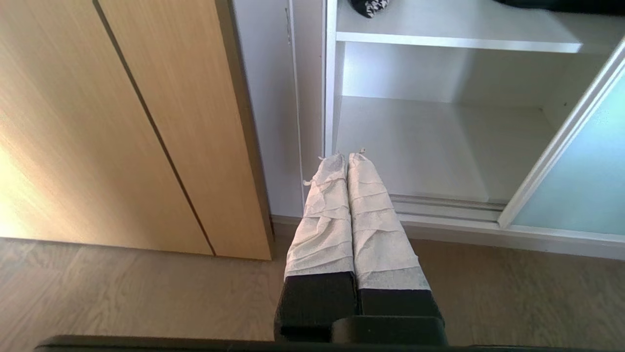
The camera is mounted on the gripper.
The estimated depth of pixel (36, 138) from the camera is 22.8 inches.
The direct distance between pixel (273, 263) and pixel (91, 214) works out to 18.0 inches.
The picture puts pixel (273, 263) at a depth of 33.5 inches.
The actual distance between pixel (23, 235) and pixel (168, 97) is close to 31.1 inches.
The distance between the lens and pixel (32, 213) is 31.3 inches.
